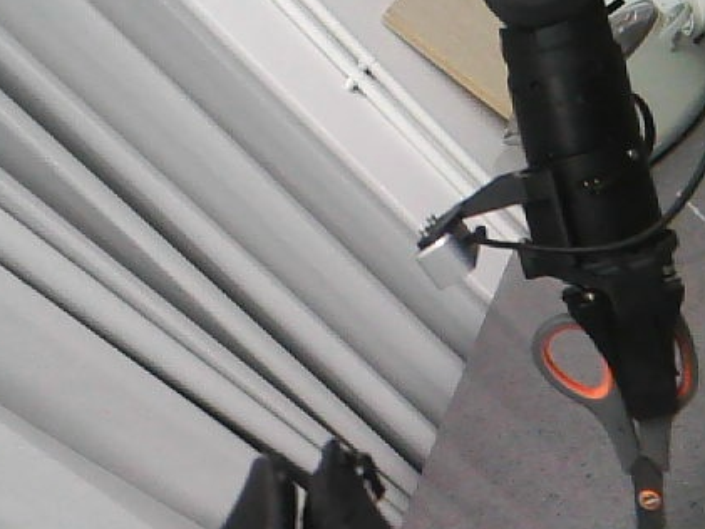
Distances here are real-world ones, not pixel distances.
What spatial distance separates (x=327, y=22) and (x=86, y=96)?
1.269 ft

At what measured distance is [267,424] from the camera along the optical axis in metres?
0.867

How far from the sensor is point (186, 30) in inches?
39.70

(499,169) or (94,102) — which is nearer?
(94,102)

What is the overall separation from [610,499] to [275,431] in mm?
343

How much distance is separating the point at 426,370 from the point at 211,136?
402 millimetres

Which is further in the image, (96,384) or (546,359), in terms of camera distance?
(96,384)

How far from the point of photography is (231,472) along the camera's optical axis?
84.1 centimetres

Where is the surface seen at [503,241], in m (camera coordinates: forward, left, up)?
(0.419, -0.075, 0.011)

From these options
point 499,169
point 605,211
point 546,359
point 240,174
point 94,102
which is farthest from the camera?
point 499,169

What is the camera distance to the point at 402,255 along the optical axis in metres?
1.120

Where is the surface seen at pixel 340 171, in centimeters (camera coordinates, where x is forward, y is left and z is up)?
(109.5, 1.6, 12.3)

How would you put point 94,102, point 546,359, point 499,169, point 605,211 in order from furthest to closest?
point 499,169 → point 94,102 → point 546,359 → point 605,211

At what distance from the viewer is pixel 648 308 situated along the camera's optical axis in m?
0.402

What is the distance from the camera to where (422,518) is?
0.880 m

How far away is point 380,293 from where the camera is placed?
1.052 meters

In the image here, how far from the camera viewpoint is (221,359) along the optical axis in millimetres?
859

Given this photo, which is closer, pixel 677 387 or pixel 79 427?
pixel 677 387

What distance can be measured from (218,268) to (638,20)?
0.603 meters

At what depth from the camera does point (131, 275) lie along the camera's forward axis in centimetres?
82.8

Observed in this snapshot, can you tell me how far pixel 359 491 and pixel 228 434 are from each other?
0.775 meters

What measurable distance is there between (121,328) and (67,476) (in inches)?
6.19

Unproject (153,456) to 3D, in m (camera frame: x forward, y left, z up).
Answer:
(0.796, 0.195, -0.188)
